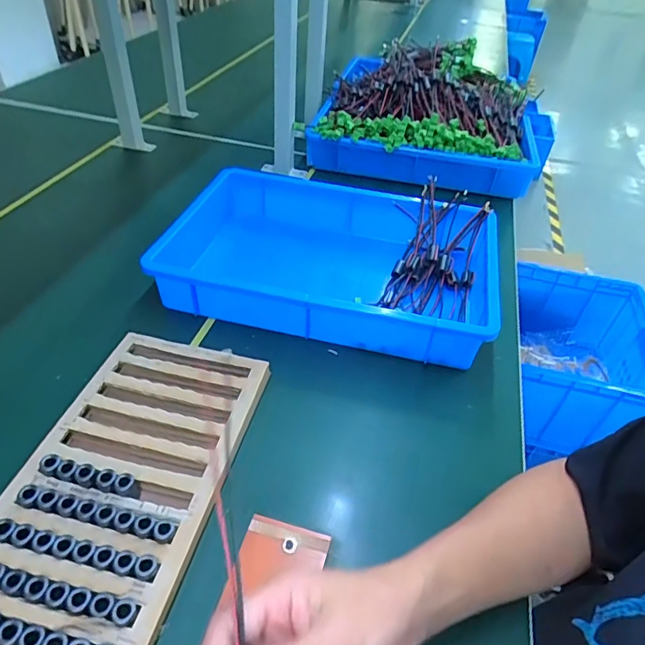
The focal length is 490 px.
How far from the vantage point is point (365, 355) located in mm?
614

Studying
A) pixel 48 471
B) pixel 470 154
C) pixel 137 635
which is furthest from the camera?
pixel 470 154

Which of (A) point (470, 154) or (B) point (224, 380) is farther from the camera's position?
(A) point (470, 154)

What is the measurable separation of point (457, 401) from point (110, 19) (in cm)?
77.2

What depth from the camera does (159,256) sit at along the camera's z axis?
1.928 ft

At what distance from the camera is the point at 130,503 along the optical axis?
0.433 metres

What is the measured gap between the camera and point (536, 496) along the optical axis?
1.302 feet

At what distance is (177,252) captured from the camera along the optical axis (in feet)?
1.959

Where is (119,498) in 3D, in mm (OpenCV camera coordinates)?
(-179, 156, 434)

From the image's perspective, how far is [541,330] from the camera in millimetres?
1346

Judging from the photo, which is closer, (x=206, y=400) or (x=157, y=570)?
(x=157, y=570)

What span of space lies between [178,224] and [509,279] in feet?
1.577

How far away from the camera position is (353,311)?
1.837 feet

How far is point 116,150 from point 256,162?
262 millimetres

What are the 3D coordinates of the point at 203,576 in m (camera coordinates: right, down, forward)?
(-0.099, 0.211, 0.409)

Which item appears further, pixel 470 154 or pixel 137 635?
pixel 470 154

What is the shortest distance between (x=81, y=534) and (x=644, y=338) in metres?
1.181

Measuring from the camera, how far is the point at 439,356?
0.586 m

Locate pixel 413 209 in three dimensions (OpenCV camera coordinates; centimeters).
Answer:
(13.7, -16.9, 73.9)

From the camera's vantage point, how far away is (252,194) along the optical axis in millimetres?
762

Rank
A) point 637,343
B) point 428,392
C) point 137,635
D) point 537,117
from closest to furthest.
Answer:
1. point 137,635
2. point 428,392
3. point 637,343
4. point 537,117

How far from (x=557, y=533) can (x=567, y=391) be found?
0.710 metres

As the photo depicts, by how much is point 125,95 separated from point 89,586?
0.793 metres
